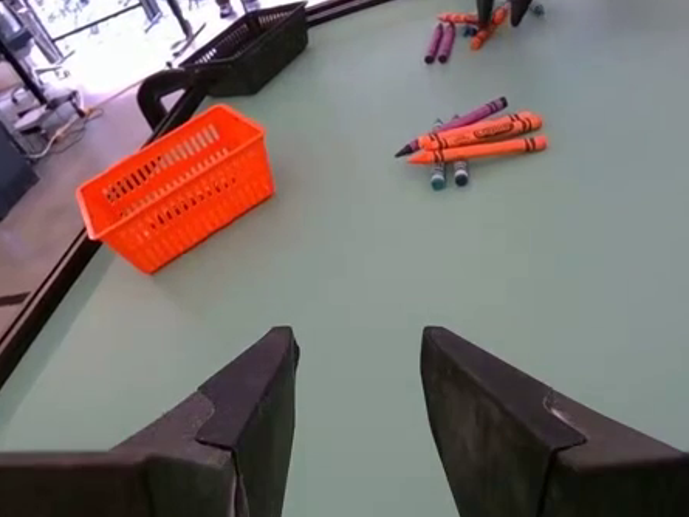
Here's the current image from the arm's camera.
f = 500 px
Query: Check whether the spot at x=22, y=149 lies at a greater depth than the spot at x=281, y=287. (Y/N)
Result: Y
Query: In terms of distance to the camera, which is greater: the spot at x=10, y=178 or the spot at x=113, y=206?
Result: the spot at x=10, y=178
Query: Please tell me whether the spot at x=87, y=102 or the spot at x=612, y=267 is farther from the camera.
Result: the spot at x=87, y=102
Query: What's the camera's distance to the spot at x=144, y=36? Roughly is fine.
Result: about 11 feet
